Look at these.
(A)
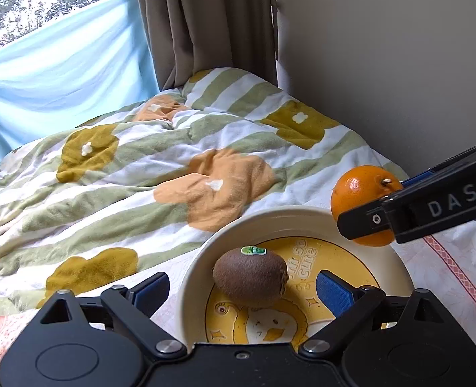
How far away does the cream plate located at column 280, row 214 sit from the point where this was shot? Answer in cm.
23.3 cm.
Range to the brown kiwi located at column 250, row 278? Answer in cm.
17.5 cm.
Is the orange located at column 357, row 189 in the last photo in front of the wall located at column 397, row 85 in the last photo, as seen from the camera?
Yep.
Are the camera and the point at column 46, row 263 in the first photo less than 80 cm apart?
Yep.
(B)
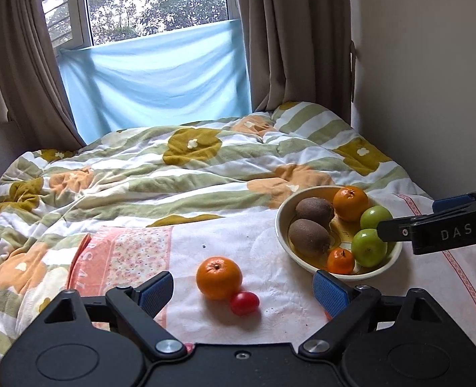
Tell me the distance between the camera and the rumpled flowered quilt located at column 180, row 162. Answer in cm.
94.2 cm.
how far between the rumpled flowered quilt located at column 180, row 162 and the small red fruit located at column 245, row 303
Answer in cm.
75.3 cm.
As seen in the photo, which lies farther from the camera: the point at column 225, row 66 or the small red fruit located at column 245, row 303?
The point at column 225, row 66.
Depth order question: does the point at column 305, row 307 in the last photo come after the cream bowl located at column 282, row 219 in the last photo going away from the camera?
Nope.
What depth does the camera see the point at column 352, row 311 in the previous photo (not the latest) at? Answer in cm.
7.4 cm.
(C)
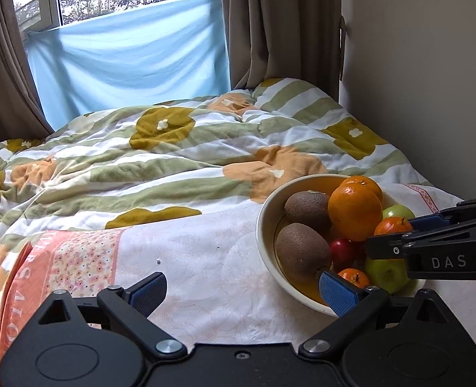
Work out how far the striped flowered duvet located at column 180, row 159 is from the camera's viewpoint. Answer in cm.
72.0 cm.
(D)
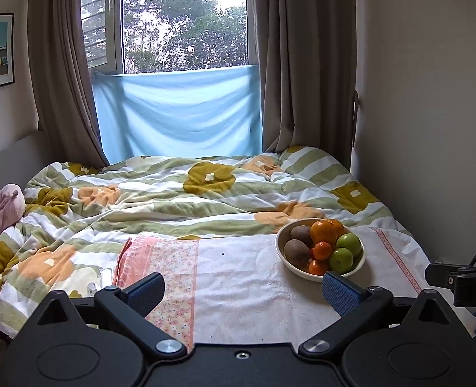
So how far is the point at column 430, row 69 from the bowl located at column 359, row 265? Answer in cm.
95.4 cm.
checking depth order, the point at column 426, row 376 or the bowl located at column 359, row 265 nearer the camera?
The point at column 426, row 376.
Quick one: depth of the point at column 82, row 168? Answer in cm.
138.9 cm.
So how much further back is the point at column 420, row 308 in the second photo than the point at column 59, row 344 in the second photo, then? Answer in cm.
2.5 cm.
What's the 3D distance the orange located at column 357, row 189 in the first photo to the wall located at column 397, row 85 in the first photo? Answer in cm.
73.7 cm.
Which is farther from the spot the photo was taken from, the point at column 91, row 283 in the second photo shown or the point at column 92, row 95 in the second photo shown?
The point at column 92, row 95 in the second photo shown.
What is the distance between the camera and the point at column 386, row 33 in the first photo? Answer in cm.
57.1 cm.
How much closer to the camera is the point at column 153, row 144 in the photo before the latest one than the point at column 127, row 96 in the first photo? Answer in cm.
34.6 cm.
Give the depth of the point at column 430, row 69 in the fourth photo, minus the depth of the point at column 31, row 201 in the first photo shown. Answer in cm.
15.1 cm.
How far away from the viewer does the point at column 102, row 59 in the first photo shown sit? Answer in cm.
97.6 cm.
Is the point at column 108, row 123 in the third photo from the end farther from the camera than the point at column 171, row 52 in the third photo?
Yep.
